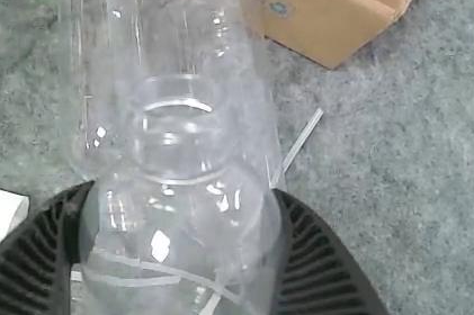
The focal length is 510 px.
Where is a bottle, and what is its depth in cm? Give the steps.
Location: (179, 240)
Edge pixels: (80, 231), (279, 231)
Size in pixels = 279 - 80 = 199 px
Actual size ≈ 4.8 cm
Distance = focal length * actual size / size in pixels = 510 * 4.8 / 199 = 12.3 cm
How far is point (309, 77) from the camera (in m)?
0.237
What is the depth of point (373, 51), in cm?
24.6
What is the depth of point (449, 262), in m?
0.218
